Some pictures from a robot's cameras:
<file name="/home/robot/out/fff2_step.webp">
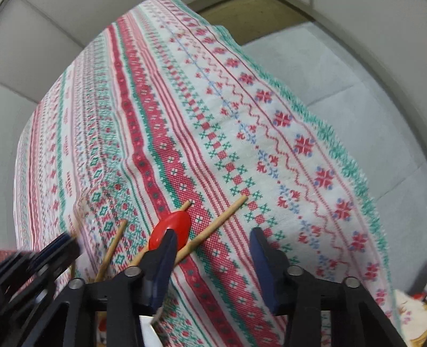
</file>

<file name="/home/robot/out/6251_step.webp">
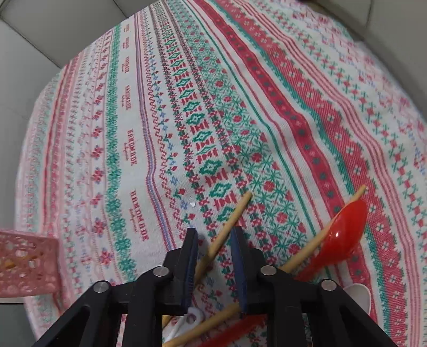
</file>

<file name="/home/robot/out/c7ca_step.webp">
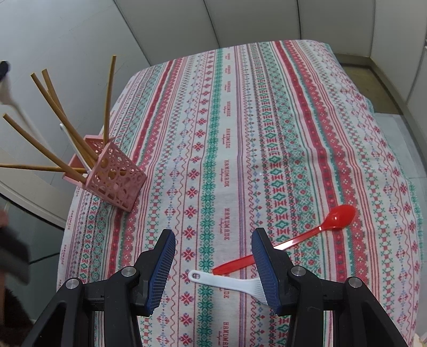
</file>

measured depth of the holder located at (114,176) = 0.243 m
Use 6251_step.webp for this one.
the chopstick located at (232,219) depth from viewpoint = 0.125 m
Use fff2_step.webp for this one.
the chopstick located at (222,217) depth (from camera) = 0.152 m
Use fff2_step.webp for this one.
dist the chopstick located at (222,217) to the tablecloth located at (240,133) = 0.070 m
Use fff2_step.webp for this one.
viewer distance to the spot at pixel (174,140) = 0.179 m
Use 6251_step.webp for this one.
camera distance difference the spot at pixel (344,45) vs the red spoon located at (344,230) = 0.041 m
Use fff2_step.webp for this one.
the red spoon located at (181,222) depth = 0.153 m
